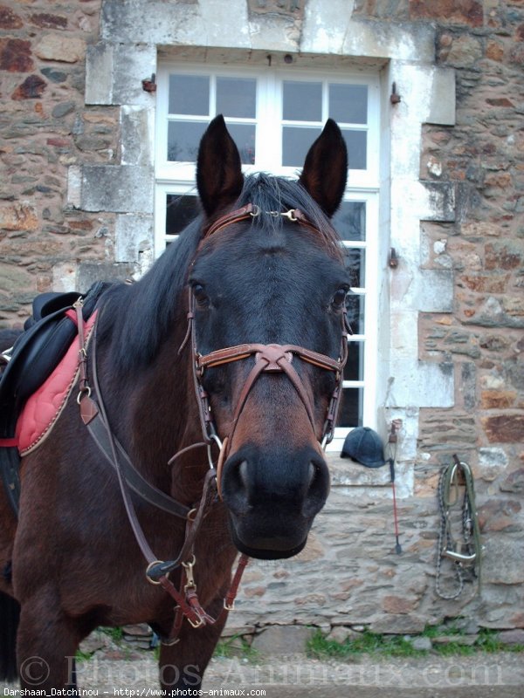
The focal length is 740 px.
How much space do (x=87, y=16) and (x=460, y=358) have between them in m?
3.46

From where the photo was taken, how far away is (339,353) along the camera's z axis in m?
1.96

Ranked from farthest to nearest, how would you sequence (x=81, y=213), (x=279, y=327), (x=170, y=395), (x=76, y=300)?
(x=81, y=213), (x=76, y=300), (x=170, y=395), (x=279, y=327)

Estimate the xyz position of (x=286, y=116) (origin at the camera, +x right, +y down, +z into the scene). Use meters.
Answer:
(0.18, -1.73, 5.47)

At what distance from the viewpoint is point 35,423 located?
2.56 meters

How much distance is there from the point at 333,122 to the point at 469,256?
10.7ft

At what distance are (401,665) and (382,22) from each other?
439 cm

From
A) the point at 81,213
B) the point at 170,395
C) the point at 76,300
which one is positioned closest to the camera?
the point at 170,395

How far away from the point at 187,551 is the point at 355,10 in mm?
4268

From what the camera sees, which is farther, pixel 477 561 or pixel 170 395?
pixel 477 561

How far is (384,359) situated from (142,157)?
216 cm

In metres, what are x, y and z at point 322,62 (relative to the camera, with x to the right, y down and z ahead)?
(0.44, -2.07, 5.31)

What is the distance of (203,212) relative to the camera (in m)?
2.21

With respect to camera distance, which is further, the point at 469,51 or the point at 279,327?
the point at 469,51

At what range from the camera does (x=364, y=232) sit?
5.48 m

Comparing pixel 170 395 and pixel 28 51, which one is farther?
pixel 28 51

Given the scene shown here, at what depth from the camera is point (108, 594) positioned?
2303 millimetres

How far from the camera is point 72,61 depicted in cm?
495

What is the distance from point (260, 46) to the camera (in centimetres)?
505

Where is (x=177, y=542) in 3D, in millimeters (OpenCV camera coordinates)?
(-266, 611, 2320)

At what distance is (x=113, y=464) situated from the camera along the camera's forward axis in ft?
7.69

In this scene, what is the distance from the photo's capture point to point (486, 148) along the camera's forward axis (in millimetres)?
5273

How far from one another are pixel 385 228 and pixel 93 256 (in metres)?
2.05
